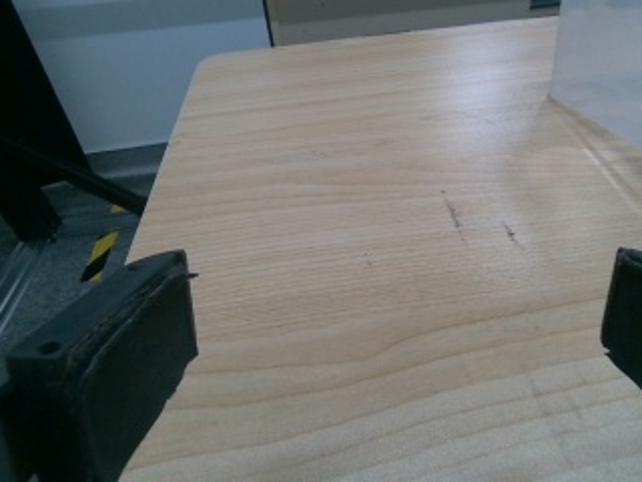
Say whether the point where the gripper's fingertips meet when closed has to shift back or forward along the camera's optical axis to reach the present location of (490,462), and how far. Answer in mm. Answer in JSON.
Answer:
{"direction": "forward", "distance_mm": 48}

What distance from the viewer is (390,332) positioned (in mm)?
212

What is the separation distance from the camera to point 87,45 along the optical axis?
1406 millimetres

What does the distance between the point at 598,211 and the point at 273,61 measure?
401mm

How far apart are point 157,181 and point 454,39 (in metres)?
0.390

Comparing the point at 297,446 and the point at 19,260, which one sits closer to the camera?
the point at 297,446

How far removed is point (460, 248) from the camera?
0.249 metres

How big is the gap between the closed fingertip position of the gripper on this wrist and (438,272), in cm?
13.4

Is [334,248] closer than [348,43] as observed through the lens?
Yes

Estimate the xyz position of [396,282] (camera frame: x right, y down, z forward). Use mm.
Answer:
(41, 22, 236)

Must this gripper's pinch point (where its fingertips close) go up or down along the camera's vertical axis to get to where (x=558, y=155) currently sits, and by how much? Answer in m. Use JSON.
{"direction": "up", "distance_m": 0.070}

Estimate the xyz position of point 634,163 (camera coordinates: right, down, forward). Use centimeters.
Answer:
(22.1, -5.4, 28.9)

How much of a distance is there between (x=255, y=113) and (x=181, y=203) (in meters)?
0.141

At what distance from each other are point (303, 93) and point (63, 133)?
1283 mm

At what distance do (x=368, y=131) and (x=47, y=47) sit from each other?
144.8 cm

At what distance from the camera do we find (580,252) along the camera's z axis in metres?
0.235

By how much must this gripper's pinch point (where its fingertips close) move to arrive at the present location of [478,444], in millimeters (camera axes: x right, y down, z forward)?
(44, 73, 54)

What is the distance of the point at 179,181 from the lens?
1.115 feet

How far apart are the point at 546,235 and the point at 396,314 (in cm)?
10.7

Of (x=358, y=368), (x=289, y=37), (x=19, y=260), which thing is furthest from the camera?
(x=19, y=260)

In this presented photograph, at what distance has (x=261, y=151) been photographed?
35.9 cm

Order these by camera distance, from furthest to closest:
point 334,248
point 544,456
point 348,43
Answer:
point 348,43 > point 334,248 > point 544,456

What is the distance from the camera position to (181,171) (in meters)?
0.350

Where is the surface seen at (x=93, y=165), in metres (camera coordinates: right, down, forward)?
(-0.817, -0.272, 1.624)

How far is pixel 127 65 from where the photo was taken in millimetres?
1453

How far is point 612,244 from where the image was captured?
23.6cm

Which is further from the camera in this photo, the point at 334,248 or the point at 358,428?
the point at 334,248
